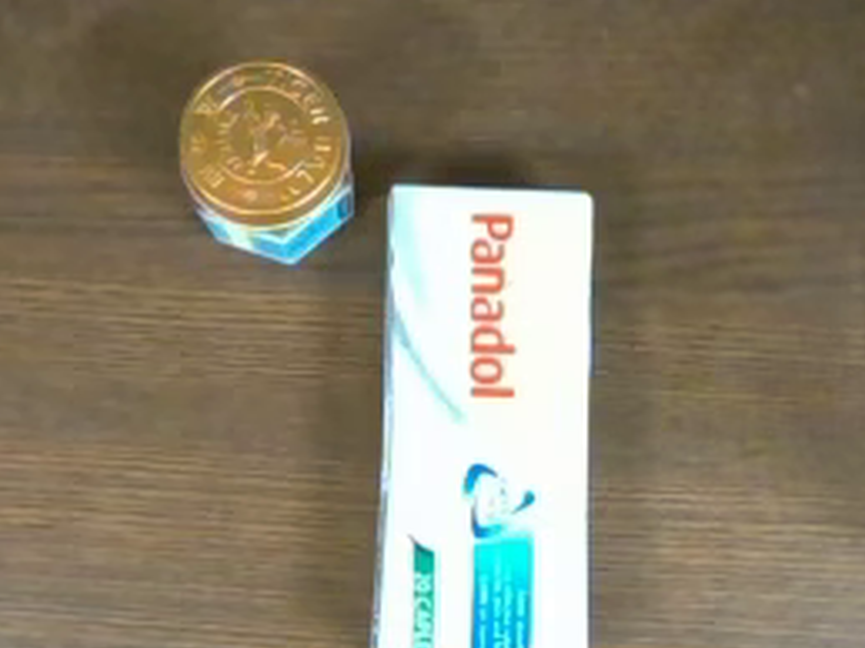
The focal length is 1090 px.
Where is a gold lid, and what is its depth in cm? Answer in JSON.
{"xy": [265, 131], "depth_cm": 25.1}
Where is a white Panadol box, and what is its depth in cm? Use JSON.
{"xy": [479, 616], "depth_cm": 25.1}
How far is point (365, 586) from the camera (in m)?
0.281
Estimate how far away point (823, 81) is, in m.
0.311
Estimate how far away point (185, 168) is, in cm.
25.3
